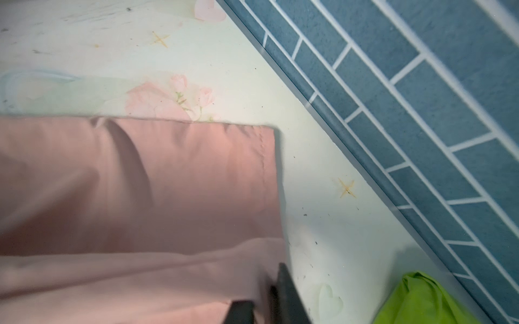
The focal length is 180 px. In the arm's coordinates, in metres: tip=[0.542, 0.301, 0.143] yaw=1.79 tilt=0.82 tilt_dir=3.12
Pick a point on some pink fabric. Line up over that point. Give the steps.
Pink fabric: at (163, 190)
Going straight down, the gripper lands at: (234, 251)
Error right in the image ≈ -0.080 m
Error up in the image ≈ 0.059 m
Image right, in the arm's axes = (cos(yaw), sin(yaw)) = (cos(1.79), sin(1.79)) = (-0.217, 0.976)
Image up, in the arm's axes = (-sin(yaw), cos(yaw)) = (-0.976, -0.217)
Move = error right × image right + error up × image up = -0.080 × (-0.217, 0.976) + 0.059 × (-0.976, -0.217) = (-0.040, -0.091) m
Target = tip + move = (0.542, 0.301) + (-0.040, -0.091) = (0.502, 0.210) m
Distance to move = √((-0.040)² + (-0.091)²) = 0.099 m
Lined up before the move (within 0.02 m)? 0.099 ≥ 0.02, so no
